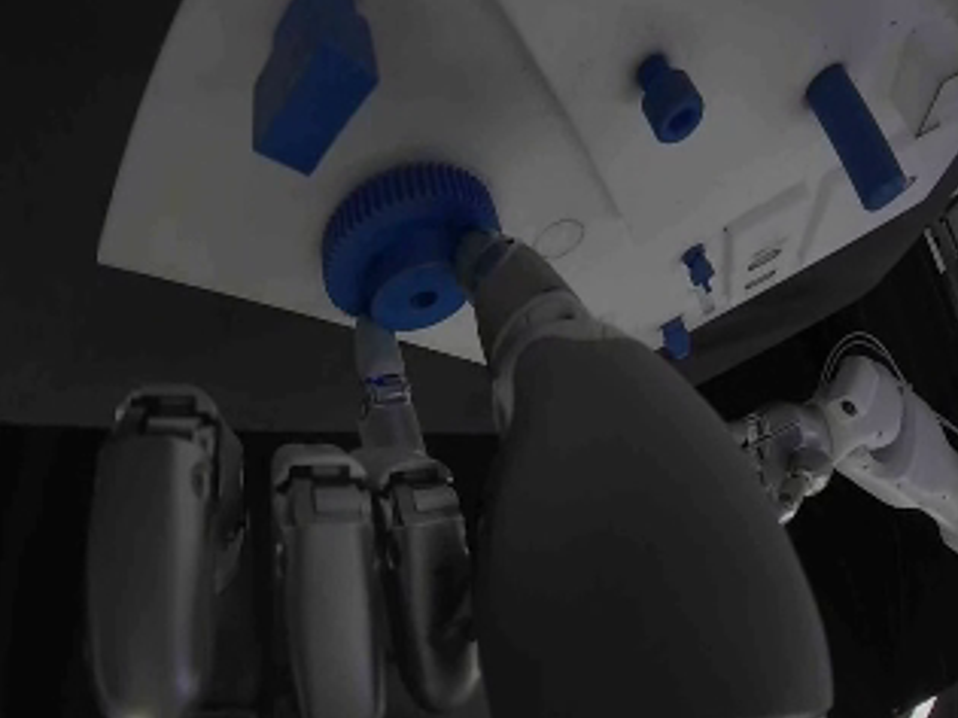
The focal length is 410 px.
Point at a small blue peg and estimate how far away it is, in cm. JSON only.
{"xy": [664, 92], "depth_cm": 7.7}
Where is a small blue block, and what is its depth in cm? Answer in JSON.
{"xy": [314, 71], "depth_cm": 5.2}
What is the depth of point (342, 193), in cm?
10.8
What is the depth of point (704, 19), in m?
0.070
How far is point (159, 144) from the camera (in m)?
0.071
